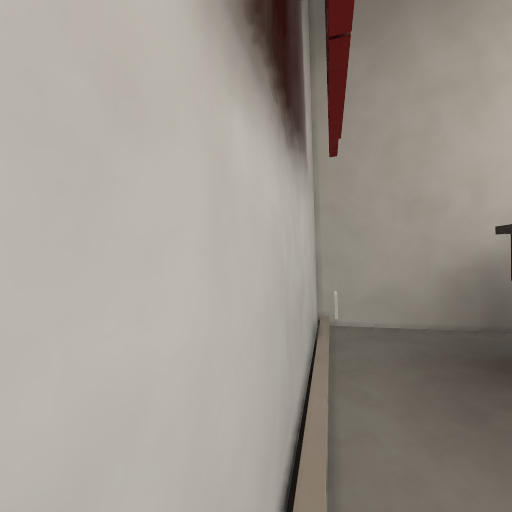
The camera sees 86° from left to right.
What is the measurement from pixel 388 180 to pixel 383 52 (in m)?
1.036

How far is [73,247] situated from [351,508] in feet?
3.011

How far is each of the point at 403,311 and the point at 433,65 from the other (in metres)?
1.943

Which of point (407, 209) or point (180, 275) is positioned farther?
point (407, 209)

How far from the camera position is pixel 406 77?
2178 millimetres

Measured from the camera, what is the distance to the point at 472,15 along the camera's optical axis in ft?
6.737

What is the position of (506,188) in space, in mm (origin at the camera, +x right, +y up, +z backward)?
(1852, 499, -2021)

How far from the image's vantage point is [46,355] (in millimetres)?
124

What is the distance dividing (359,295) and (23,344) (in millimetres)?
2414

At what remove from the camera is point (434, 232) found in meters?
2.150

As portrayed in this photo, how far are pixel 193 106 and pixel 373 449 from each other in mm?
1099

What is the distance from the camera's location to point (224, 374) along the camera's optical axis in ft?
1.068

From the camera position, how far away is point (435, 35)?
211.9 centimetres

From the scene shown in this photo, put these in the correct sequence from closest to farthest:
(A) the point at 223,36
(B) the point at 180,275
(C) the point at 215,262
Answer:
(B) the point at 180,275
(C) the point at 215,262
(A) the point at 223,36

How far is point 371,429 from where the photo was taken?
998mm

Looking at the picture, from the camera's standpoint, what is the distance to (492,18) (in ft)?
6.632

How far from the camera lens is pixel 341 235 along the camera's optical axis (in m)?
2.333

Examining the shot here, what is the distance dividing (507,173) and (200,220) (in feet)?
8.690

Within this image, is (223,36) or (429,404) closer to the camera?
(223,36)

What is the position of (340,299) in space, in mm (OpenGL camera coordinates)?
(725, -373, -2346)

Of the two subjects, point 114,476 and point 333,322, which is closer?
point 114,476

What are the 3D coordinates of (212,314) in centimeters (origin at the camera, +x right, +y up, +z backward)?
(-4.7, -6.4, -29.8)

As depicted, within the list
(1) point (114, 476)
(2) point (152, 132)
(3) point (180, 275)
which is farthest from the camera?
(3) point (180, 275)
